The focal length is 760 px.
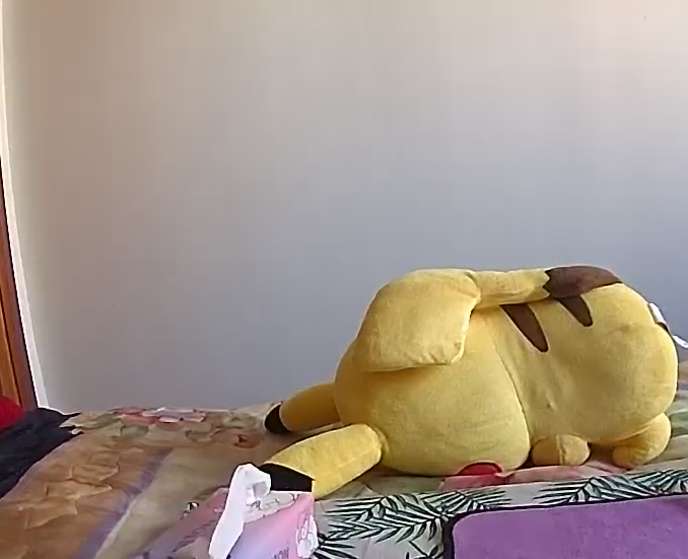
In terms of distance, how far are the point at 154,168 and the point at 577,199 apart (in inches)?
40.57

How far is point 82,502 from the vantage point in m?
0.731

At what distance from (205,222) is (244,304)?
226mm

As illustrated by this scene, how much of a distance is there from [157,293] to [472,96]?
0.902 m

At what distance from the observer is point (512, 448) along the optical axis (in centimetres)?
76.0

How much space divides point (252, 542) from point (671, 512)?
337 millimetres

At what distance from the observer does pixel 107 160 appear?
6.146ft

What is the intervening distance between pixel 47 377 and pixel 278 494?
158.0cm

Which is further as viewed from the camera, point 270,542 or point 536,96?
point 536,96

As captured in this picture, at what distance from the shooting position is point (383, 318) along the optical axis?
776 mm

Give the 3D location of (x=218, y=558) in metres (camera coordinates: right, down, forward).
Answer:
(-0.082, 0.170, 0.447)

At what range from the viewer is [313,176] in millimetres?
1809

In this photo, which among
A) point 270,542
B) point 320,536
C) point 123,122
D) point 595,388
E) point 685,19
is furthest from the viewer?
point 123,122

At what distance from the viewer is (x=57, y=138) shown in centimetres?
188.7

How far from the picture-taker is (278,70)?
70.72 inches

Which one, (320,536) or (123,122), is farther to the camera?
(123,122)

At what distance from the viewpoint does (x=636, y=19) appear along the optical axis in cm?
166.6

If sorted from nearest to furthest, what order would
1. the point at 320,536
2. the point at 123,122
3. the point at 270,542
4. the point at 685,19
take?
the point at 270,542 < the point at 320,536 < the point at 685,19 < the point at 123,122

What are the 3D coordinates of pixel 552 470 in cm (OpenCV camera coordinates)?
(21.3, 19.4, 73.7)

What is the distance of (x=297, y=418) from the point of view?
3.101 ft

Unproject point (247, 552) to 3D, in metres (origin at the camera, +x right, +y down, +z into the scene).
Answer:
(-0.068, 0.177, 0.476)

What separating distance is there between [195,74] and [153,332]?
65.4 centimetres
